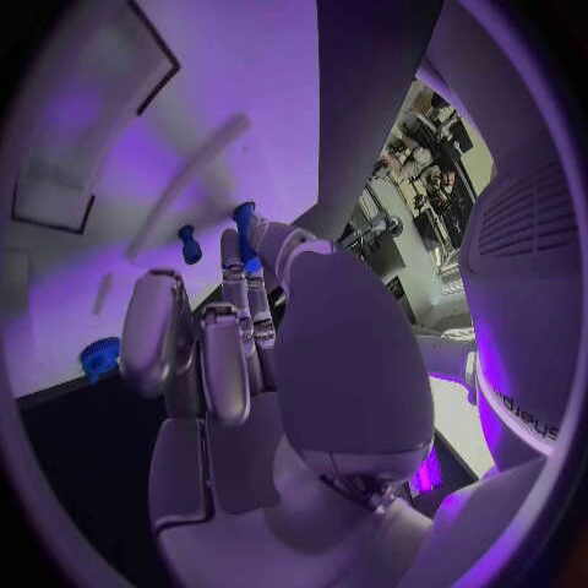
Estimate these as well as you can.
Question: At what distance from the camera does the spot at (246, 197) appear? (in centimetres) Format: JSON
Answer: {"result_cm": 12.2}

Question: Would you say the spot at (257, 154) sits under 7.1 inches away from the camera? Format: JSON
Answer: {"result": true}

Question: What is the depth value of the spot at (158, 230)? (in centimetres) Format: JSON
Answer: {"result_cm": 8.4}

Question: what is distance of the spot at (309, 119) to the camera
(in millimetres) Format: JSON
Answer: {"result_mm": 93}

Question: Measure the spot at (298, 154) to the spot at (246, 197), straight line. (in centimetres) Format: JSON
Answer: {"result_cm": 5.2}

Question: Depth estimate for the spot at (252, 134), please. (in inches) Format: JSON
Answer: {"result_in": 3.2}

